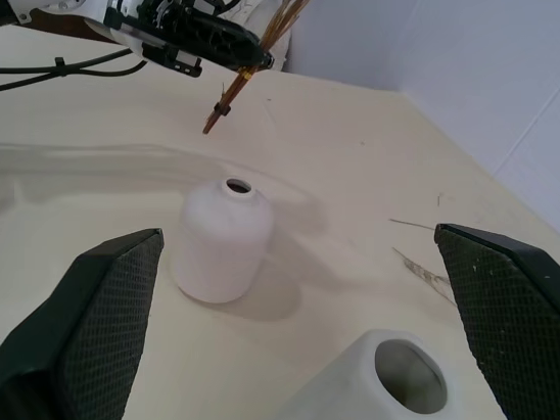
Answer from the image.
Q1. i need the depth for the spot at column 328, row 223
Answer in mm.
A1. 473 mm

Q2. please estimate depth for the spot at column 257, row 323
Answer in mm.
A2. 336 mm

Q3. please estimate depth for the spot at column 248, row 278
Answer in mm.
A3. 325 mm

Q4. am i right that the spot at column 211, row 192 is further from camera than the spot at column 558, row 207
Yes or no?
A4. no

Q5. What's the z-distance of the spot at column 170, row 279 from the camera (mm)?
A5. 340 mm

